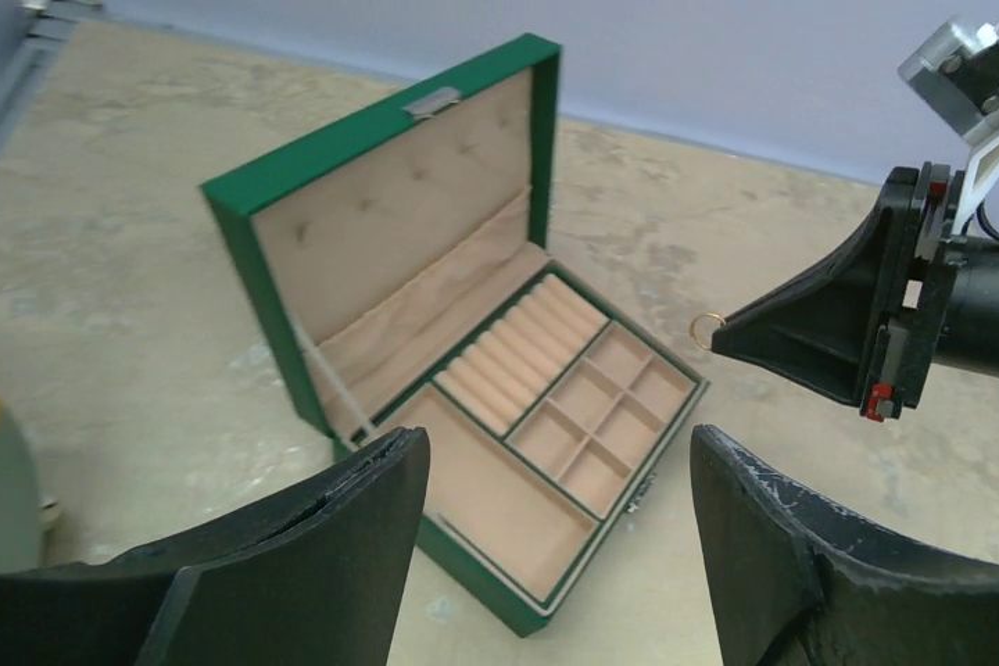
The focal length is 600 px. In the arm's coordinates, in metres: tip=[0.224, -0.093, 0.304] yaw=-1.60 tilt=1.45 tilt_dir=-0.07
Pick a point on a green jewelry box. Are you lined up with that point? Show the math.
Green jewelry box: at (439, 333)
Going straight down, the gripper lands at: (430, 630)
Offset right in the picture ≈ -0.027 m
Offset up in the picture ≈ 0.181 m
Picture right, in the arm's axes = (cos(yaw), sin(yaw)) = (cos(-1.60), sin(-1.60)) = (-0.029, -1.000)
Picture up, in the arm's axes = (-sin(yaw), cos(yaw)) = (1.000, -0.029)
Move = offset right · picture right + offset up · picture up = -0.027 · (-0.029, -1.000) + 0.181 · (1.000, -0.029) = (0.182, 0.022) m
Goal = tip + move = (0.224, -0.093) + (0.182, 0.022) = (0.406, -0.071) m
Distance to move = √(0.182² + 0.022²) = 0.183 m
Lined up (within 0.02 m)? 0.183 ≥ 0.02, so no
